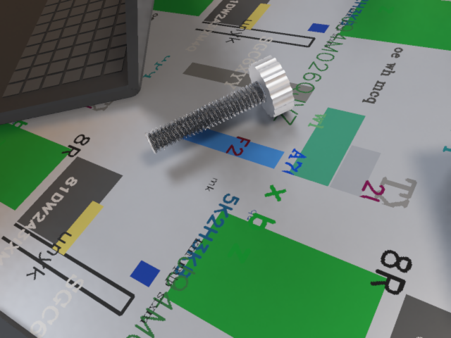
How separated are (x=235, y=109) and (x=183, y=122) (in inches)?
1.38

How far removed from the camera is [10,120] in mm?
348

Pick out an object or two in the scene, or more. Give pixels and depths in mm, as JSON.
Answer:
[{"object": "bolt", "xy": [262, 89], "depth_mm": 266}]

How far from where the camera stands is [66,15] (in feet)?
1.396

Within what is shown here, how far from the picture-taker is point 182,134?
267mm

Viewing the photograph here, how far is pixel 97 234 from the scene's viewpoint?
0.839ft

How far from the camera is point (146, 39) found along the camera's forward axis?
14.51 inches

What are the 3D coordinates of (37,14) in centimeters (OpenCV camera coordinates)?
(-20.4, -16.8, 44.6)

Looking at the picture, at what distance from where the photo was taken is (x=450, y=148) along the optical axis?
0.235 meters

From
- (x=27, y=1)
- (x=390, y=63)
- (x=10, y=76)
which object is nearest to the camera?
(x=390, y=63)

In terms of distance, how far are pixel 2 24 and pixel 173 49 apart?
0.730ft

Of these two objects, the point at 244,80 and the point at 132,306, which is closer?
the point at 132,306

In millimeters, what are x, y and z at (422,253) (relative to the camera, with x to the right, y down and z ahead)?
(97, 42, 202)

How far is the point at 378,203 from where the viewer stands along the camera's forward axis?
0.735ft

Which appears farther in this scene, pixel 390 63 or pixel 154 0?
pixel 154 0

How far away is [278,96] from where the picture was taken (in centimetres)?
25.8

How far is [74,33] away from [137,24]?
0.146m

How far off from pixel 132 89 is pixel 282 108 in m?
0.129
